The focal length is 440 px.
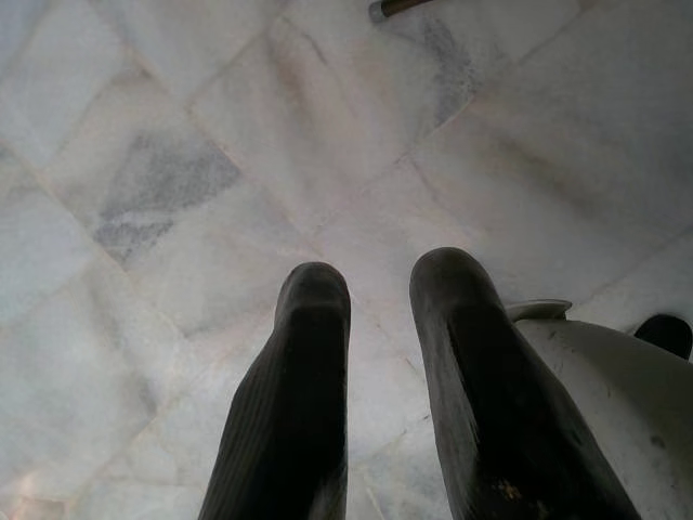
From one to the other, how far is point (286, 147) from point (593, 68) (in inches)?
17.54

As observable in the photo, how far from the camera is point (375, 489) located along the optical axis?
0.678 m

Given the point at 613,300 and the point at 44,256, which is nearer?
the point at 613,300

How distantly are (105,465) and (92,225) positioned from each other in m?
0.397

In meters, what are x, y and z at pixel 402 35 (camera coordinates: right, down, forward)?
(0.078, -0.320, 0.637)

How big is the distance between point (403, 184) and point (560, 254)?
243 millimetres

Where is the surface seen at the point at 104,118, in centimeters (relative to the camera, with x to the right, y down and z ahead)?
(-38.5, -22.0, 70.0)

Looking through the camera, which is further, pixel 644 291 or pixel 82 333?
pixel 82 333

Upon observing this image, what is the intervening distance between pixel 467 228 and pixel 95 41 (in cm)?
64.0

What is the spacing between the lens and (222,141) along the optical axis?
67.6 centimetres

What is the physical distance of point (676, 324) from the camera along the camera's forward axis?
607mm

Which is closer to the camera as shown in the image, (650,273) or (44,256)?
(650,273)

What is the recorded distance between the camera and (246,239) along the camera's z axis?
0.679 metres

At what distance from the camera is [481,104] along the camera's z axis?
62.9cm

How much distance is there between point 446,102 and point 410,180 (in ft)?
0.397

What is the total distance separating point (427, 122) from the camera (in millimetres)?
639

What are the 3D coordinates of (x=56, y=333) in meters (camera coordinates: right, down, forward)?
(-0.482, 0.125, 0.733)

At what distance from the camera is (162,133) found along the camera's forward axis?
0.688 m

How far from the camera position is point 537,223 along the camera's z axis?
2.058 ft

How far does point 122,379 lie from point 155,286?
16.6cm

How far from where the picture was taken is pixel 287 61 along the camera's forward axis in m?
0.658
